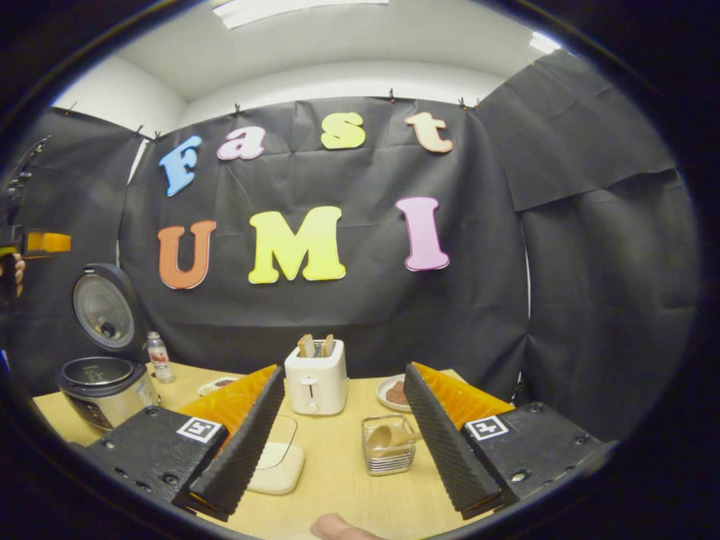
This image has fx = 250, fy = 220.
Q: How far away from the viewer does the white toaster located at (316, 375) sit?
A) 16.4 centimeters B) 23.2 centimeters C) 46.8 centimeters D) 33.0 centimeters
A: C
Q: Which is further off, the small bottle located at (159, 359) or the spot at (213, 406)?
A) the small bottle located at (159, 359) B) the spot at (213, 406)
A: A
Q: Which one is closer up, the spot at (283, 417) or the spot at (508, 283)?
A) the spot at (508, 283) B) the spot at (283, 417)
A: B
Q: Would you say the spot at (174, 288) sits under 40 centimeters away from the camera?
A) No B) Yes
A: A
